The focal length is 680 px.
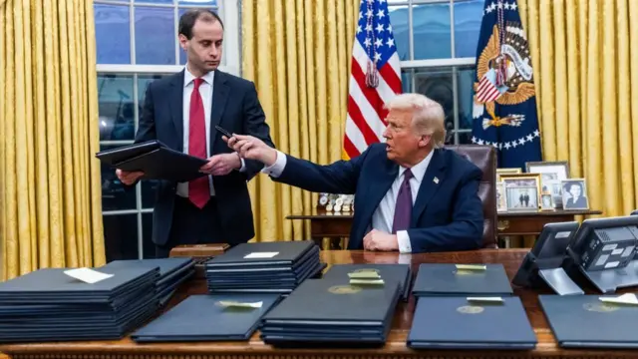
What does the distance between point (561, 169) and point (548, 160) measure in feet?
0.43

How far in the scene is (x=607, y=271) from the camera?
1502mm

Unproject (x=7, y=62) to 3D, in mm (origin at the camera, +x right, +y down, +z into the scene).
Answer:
(-1561, -587, 3400)

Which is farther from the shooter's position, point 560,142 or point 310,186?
point 560,142

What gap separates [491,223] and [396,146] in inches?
19.8

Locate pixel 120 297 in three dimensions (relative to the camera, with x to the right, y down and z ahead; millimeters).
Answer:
(-356, 211, 1214)

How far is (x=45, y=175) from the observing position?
136 inches

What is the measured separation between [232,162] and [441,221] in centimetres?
74

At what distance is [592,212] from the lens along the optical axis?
11.3 ft

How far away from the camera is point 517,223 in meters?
3.53

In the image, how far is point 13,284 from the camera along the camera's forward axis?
4.20 ft

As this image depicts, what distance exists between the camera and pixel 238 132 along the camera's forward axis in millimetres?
2609

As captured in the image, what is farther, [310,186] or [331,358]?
[310,186]

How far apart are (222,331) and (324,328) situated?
182 mm

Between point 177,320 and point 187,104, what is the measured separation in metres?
1.46

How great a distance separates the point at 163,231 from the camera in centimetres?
244

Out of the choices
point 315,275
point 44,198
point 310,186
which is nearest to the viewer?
point 315,275

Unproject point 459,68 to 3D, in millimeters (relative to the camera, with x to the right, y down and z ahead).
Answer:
(892, -708, 4320)

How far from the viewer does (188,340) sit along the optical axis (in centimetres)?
114

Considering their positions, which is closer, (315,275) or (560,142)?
(315,275)

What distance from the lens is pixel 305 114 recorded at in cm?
402

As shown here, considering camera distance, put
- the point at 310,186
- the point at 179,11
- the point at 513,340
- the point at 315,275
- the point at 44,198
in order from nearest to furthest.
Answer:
the point at 513,340 → the point at 315,275 → the point at 310,186 → the point at 44,198 → the point at 179,11

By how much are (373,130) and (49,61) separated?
1801 millimetres
